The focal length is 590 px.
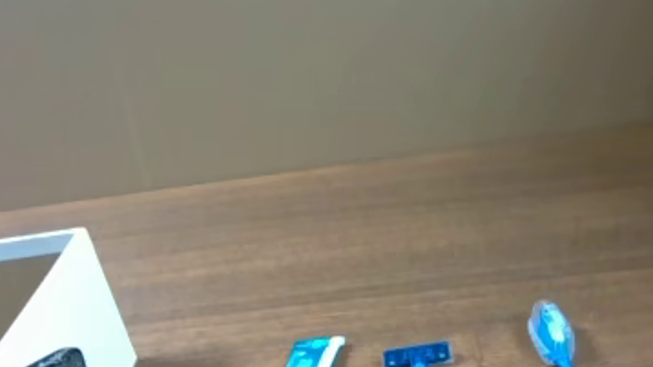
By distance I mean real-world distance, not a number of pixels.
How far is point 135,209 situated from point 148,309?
181mm

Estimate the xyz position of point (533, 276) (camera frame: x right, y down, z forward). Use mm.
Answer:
(148, 66, 411)

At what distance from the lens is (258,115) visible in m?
0.606

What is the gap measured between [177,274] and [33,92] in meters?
0.252

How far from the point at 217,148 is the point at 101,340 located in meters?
0.291

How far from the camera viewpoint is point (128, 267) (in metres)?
0.517

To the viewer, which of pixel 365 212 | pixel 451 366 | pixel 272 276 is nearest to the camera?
pixel 451 366

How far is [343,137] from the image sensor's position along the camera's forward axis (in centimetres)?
61.5

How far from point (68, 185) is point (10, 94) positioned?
4.19 inches

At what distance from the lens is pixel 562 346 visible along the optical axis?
0.327 meters

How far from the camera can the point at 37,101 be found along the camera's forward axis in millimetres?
603

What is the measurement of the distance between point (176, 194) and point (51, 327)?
325 millimetres

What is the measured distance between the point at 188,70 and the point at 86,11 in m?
0.101

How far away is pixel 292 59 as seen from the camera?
0.576 metres

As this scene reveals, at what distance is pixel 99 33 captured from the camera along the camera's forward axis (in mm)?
568

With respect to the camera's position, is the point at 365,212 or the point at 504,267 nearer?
the point at 504,267

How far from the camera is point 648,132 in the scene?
58.5cm

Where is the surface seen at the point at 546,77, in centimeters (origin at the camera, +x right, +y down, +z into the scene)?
(22.4, -10.8, 58.0)

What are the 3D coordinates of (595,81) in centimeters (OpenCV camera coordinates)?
(27.7, -10.5, 58.0)

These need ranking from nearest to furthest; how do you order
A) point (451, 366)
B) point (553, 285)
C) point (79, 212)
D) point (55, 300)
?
1. point (55, 300)
2. point (451, 366)
3. point (553, 285)
4. point (79, 212)

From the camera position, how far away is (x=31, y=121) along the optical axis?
0.613 meters

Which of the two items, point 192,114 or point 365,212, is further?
point 192,114

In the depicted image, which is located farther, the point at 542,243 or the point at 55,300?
the point at 542,243
